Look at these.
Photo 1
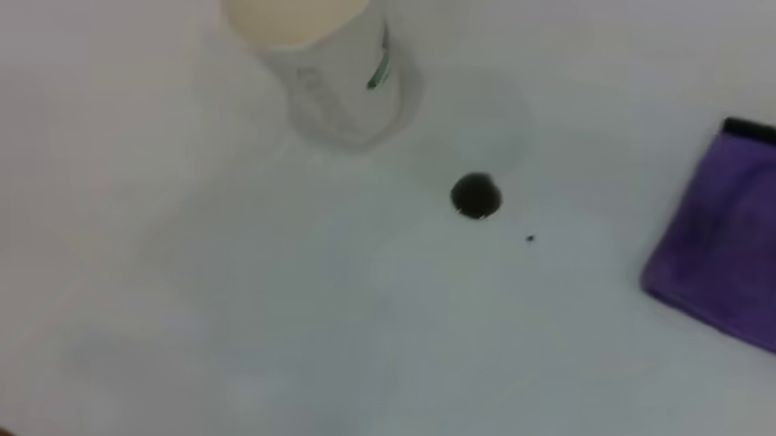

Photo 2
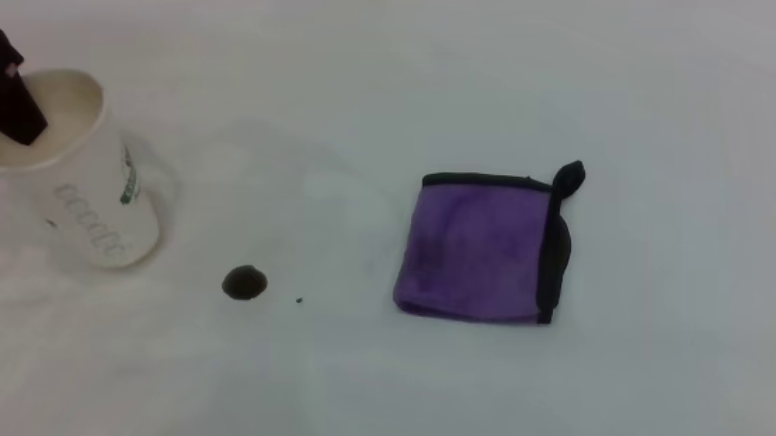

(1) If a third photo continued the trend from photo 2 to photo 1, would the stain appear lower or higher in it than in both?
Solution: higher
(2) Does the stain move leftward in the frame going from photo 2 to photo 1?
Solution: no
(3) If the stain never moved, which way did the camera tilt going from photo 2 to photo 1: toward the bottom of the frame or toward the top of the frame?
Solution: toward the bottom of the frame
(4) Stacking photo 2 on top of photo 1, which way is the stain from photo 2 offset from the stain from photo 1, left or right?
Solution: left
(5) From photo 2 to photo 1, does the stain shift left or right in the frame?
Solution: right
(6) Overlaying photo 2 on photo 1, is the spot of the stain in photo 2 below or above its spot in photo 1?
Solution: below
